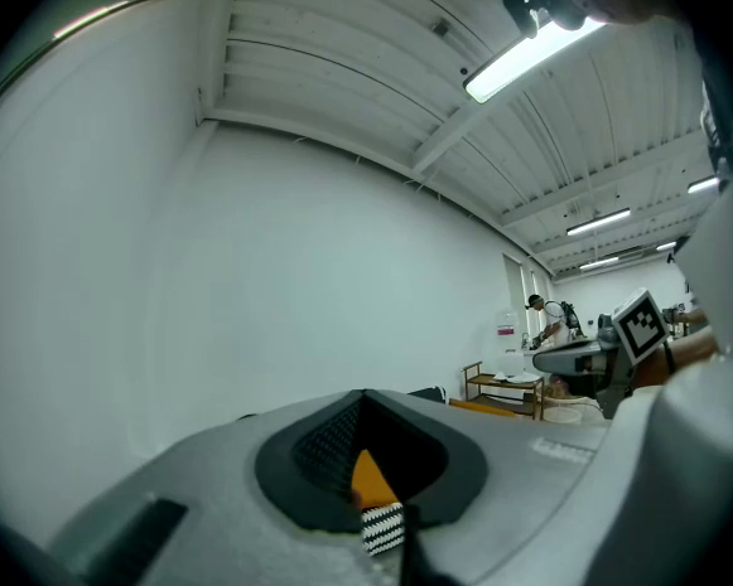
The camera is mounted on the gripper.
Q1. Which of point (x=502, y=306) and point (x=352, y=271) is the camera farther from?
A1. Point (x=502, y=306).

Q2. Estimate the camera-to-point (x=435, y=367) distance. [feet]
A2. 5.1 ft.

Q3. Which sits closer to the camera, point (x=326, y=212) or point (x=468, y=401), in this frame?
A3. Point (x=326, y=212).

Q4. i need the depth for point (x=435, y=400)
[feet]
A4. 4.5 ft.

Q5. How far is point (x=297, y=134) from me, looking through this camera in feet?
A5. 4.1 ft.

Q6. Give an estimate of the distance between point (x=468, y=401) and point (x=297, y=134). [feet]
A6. 9.3 ft.

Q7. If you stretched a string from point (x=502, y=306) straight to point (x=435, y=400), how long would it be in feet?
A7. 6.0 ft.

